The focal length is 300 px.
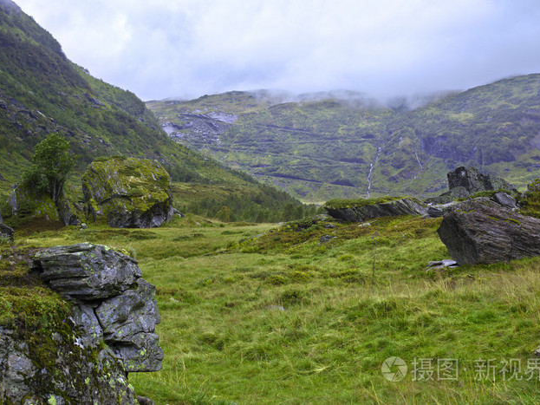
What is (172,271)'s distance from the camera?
24.2m

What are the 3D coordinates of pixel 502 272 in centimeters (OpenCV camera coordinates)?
(1015, 308, 1323)

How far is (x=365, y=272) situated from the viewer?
18.2m

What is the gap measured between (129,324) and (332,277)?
46.3ft

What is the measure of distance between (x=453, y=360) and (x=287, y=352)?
4531 millimetres

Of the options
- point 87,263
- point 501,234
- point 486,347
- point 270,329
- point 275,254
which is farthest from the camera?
point 275,254

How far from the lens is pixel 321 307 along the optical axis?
1205 cm

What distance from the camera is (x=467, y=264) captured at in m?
15.3

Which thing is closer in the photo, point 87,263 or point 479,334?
point 87,263

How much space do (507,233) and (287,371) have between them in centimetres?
1382

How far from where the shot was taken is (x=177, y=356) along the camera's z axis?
31.4ft

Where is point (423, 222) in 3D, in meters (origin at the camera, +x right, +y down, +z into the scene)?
(14.37, 1.89, 28.35)

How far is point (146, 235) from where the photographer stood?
4107cm

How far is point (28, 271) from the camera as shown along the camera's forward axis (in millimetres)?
5649

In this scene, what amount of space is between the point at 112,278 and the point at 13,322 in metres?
2.00

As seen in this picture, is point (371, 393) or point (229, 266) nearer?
point (371, 393)

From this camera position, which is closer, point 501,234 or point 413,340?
point 413,340

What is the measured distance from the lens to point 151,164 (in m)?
61.1

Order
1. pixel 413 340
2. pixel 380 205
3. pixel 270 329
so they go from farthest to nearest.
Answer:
pixel 380 205 > pixel 270 329 > pixel 413 340

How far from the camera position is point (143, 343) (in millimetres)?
6424

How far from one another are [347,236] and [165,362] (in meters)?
23.3

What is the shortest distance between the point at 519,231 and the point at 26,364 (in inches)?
763

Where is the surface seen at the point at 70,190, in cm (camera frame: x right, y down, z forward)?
(-4460, -266, 6763)
